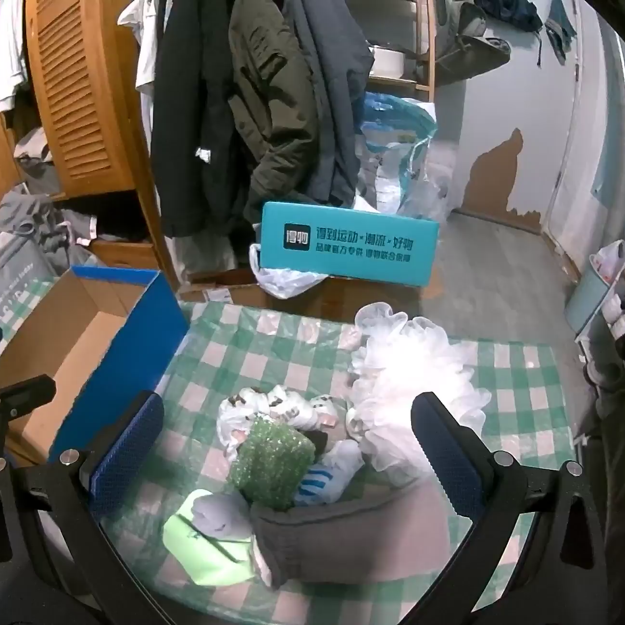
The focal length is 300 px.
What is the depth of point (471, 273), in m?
1.036
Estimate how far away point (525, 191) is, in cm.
113.5
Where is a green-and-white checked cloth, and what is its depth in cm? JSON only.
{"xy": [234, 348], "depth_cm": 39.7}
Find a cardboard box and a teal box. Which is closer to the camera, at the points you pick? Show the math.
Cardboard box: pixel (106, 331), depth ≈ 43.9 cm
Teal box: pixel (301, 237), depth ≈ 55.1 cm
Depths: 43.9 < 55.1
Closer to the camera: cardboard box
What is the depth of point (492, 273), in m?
1.031
